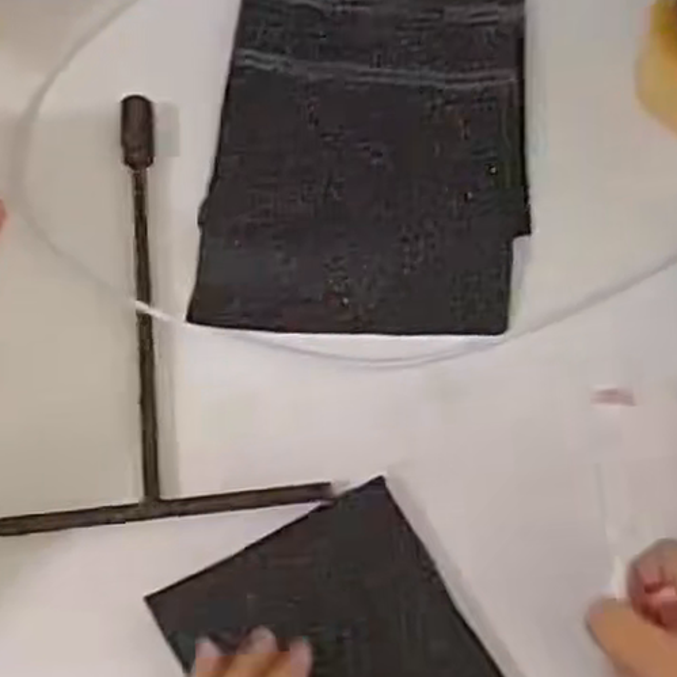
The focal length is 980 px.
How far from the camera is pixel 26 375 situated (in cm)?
54.7

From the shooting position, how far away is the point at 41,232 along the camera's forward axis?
1.999 ft

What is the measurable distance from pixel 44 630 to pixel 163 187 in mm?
276

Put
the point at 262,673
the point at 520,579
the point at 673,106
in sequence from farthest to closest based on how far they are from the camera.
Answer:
the point at 673,106
the point at 520,579
the point at 262,673

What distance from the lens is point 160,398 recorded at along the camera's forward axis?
531 millimetres

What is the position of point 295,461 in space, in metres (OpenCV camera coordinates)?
(-0.023, 0.065, 0.519)

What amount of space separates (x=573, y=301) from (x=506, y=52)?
0.209 metres

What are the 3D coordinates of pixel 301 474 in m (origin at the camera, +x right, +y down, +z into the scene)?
(-0.020, 0.071, 0.516)

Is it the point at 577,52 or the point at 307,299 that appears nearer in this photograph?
the point at 307,299

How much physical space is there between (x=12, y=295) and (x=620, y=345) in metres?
0.357

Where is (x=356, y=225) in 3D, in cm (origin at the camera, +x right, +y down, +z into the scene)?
(1.1, -7.0, 60.5)

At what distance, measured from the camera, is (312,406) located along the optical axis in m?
0.542

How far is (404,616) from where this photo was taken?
470 millimetres

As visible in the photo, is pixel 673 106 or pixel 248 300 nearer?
pixel 248 300

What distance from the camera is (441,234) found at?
603mm

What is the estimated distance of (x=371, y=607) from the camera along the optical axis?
0.471m

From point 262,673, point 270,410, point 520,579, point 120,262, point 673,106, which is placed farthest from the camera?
point 673,106

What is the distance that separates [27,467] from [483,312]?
10.67 inches

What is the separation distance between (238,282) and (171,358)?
0.065 meters

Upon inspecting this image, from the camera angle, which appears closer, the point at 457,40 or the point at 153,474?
the point at 153,474

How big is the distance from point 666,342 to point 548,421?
3.65 inches

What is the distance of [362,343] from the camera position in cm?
57.0

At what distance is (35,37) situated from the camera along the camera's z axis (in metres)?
0.692
